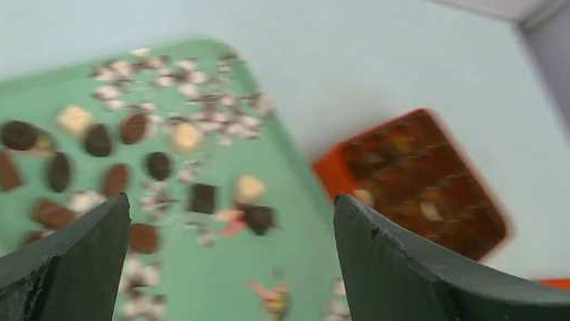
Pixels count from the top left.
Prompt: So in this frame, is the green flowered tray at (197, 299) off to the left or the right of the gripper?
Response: left

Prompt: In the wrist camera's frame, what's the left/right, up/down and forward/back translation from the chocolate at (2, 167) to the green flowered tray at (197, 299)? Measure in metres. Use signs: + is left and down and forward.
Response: (-0.163, +0.118, +0.022)

